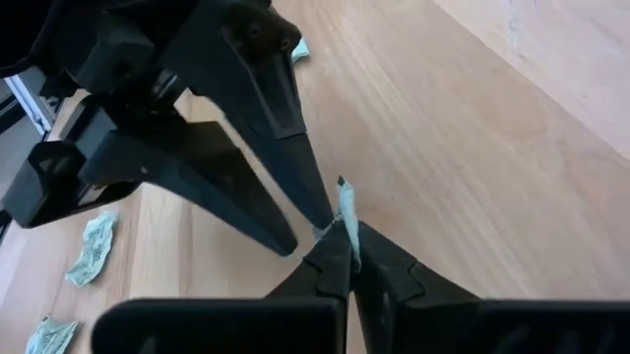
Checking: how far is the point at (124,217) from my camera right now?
22.5 centimetres.

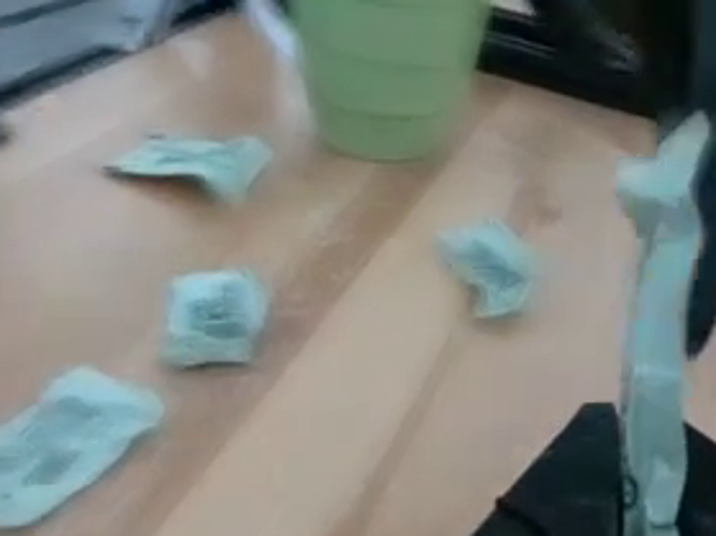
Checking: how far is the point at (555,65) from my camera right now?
48.5 centimetres.

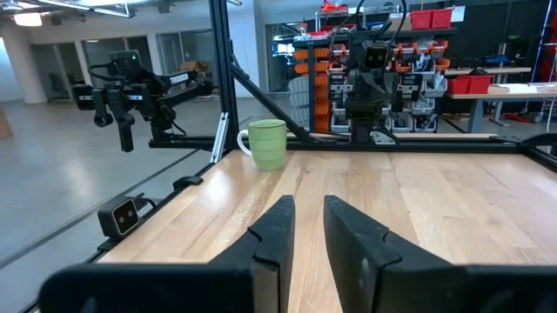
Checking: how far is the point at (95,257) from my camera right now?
37.5 centimetres.

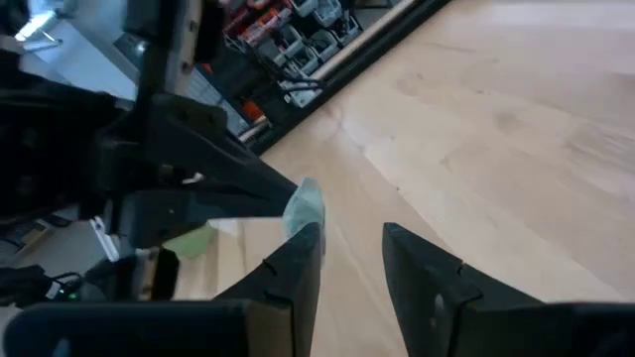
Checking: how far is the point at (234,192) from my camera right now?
15.2 centimetres.

